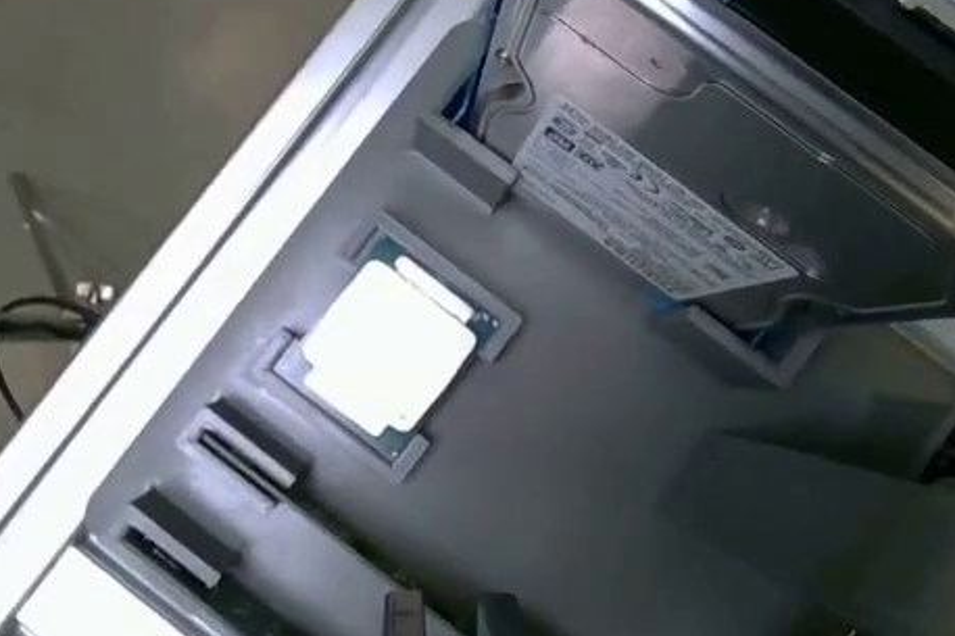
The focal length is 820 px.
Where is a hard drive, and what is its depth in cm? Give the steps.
Pixel: (712, 165)
Opposite edges: (499, 12), (919, 317)
Span in pixels = √((919 - 499)² + (317 - 12)²) = 519 px
True span ≈ 9.6 cm
Distance from the camera = focal length · true span / span in pixels = 820 · 9.6 / 519 = 15.2 cm
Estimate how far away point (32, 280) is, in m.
1.146
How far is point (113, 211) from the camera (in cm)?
114.8
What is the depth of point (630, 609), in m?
0.255
